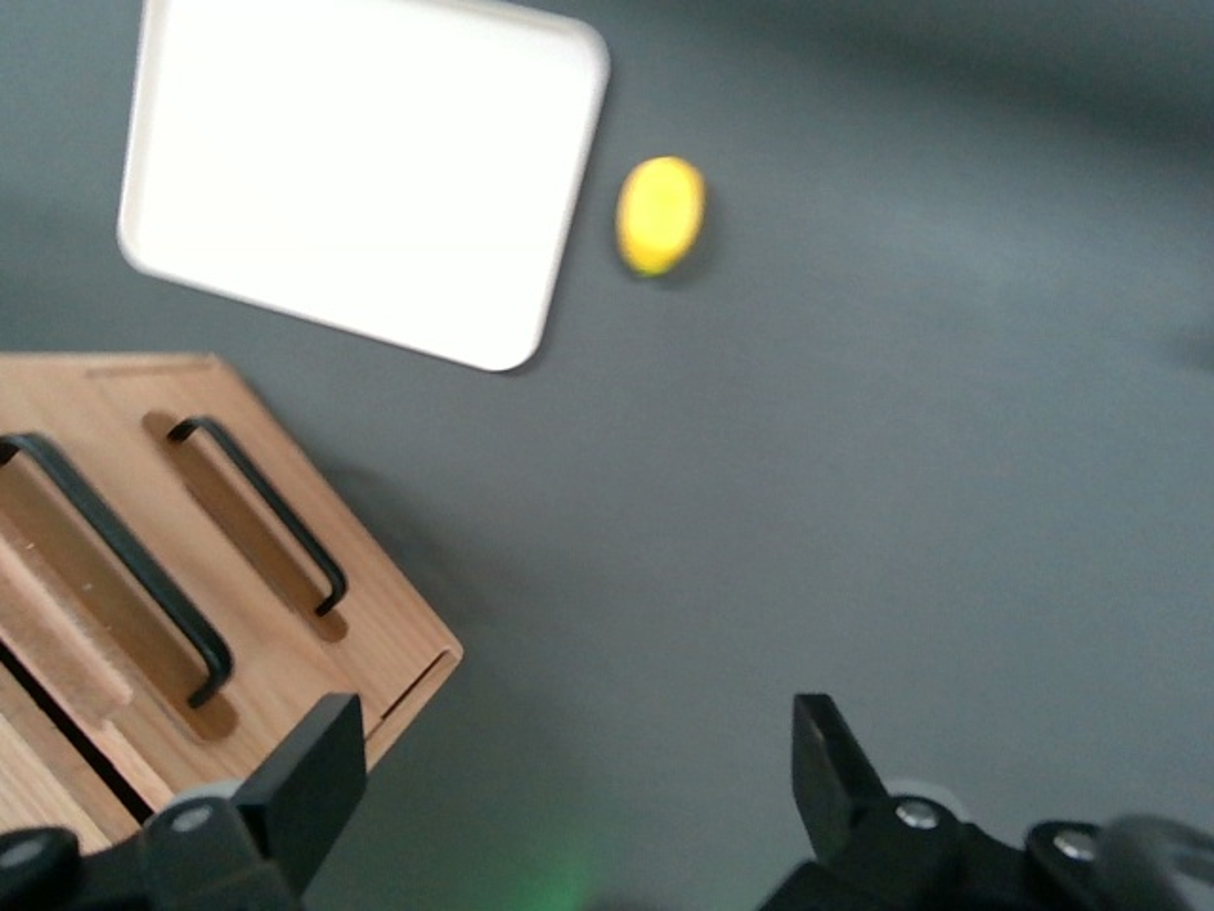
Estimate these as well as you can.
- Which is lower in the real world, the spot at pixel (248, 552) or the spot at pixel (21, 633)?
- The spot at pixel (248, 552).
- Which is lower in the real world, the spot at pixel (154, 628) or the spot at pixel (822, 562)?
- The spot at pixel (822, 562).
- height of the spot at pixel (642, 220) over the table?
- Approximately 1.7 inches.
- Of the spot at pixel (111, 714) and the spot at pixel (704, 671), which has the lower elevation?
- The spot at pixel (704, 671).
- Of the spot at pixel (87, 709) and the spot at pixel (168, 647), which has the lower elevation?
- The spot at pixel (168, 647).
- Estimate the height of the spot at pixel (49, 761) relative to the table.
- Approximately 13.1 inches.
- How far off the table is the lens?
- Approximately 23.0 inches.
